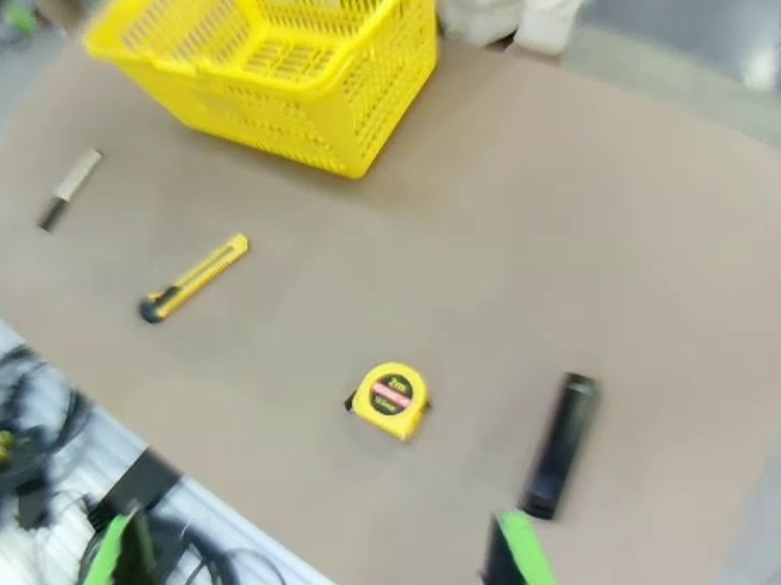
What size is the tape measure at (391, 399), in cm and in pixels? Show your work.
Actual size ≈ 5.9 cm
Endpoints: (377, 426), (409, 367)
Apparent size = √((409 - 377)² + (426 - 367)²) = 67 px
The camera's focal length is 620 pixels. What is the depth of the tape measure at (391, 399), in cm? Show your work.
Depth = focal length · actual size / apparent size = 620 · 5.9 / 67 = 54.6 cm
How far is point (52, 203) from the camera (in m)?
0.808
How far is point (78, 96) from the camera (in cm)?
91.5
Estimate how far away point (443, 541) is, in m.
0.498
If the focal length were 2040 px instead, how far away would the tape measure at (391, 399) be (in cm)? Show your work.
Depth = focal length · actual size / apparent size = 2040 · 5.9 / 67 = 179.6 cm
